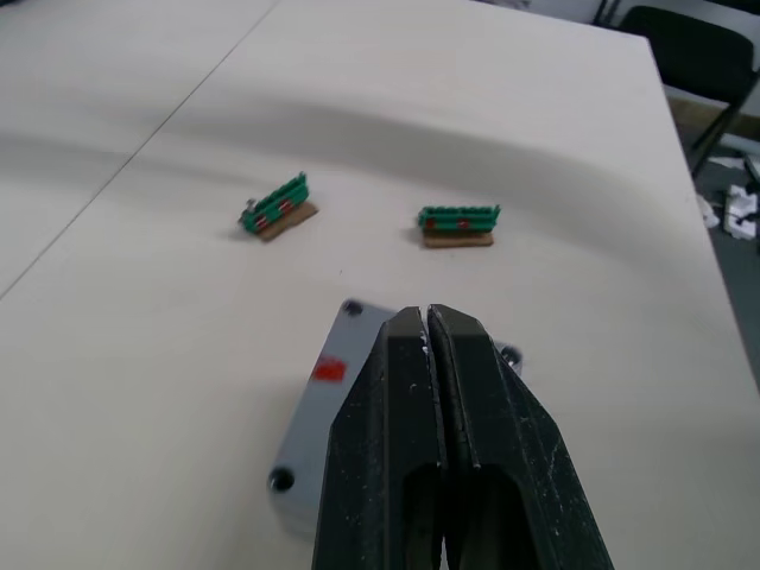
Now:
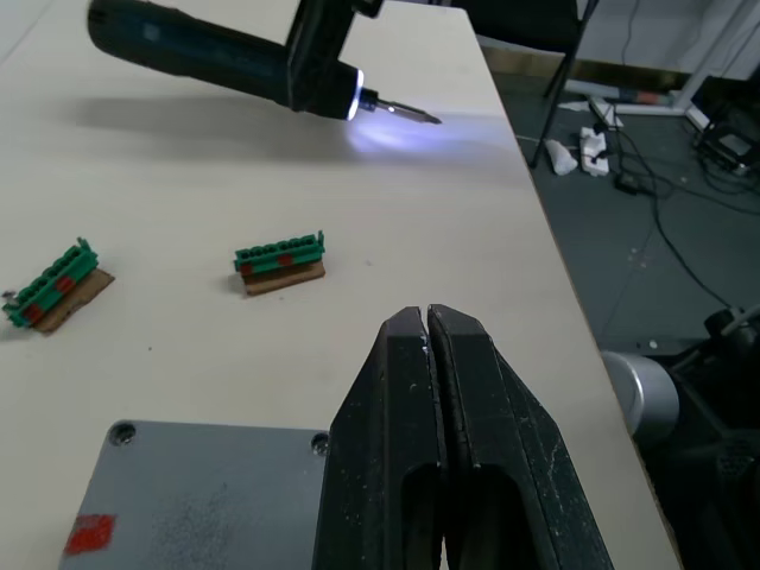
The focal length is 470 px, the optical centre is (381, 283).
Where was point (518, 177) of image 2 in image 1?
[683, 199]
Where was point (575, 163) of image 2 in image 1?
[716, 220]
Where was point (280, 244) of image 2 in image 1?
[462, 208]
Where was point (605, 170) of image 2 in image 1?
[750, 234]
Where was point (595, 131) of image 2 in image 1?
[747, 191]
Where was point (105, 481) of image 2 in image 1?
[341, 336]
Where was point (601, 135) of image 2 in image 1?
[753, 196]
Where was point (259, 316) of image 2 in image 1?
[432, 266]
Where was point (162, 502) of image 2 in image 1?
hidden
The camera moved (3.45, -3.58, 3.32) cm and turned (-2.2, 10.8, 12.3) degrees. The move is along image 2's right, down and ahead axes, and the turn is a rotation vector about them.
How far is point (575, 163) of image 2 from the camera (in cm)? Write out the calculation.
Match in image 1: (716, 220)
Lens distortion: small
Without the rotation = (716, 220) rotated by (2.2, -10.8, -12.3) degrees = (579, 154)
Disparity in y = 154 − 163 = -9 px, too small to triangulate
Estimated depth ≈ 138.1 cm
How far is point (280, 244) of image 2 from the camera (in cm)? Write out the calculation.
Match in image 1: (462, 208)
Lens distortion: small
Without the rotation = (462, 208) rotated by (2.2, -10.8, -12.3) degrees = (354, 184)
Disparity in x = 354 − 280 = 74 px
Pixels from centre = 354 − 381 = -27 px
Depth = (focal length × move right − pixels from centre × move ahead) ÷ disparity = (470 × 3.45 − (-27) × 3.32) ÷ 74 = (1621.5 − (-89.64)) ÷ 74 = 1711.14 ÷ 74 = 23.1 cm
